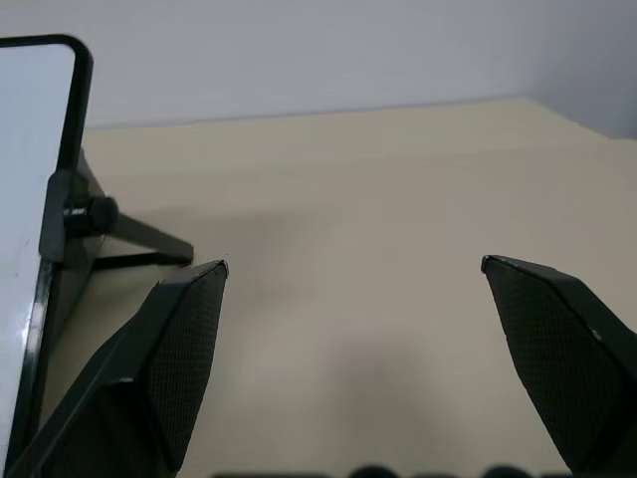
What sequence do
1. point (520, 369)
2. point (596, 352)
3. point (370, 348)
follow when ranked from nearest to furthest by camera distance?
point (596, 352), point (520, 369), point (370, 348)

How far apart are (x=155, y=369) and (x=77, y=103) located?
0.160 m

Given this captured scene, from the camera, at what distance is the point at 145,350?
6.4 cm

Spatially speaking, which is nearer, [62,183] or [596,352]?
[596,352]

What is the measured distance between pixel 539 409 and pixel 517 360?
12 millimetres

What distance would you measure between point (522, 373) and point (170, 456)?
74 millimetres

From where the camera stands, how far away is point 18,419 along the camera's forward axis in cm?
12.9

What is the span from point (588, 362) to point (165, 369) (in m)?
0.072

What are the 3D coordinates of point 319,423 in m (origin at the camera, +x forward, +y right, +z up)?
(0.179, 0.003, -0.085)

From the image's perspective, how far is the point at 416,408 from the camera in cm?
18.0

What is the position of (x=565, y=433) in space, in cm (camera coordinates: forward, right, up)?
(7.2, 4.7, -3.6)

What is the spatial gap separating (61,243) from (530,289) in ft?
0.506

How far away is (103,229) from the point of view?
15.8 cm

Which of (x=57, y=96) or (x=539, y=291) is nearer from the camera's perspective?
(x=539, y=291)

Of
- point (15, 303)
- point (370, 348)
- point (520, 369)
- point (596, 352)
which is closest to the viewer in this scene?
point (596, 352)

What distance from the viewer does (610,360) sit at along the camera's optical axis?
0.061m

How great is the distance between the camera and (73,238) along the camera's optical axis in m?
0.151

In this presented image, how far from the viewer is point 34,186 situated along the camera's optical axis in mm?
161

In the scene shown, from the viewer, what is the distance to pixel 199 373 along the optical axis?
0.083m

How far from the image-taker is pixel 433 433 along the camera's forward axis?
167mm

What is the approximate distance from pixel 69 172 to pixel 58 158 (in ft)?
0.042

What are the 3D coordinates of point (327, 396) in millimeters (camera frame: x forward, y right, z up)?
(191, 7, -77)
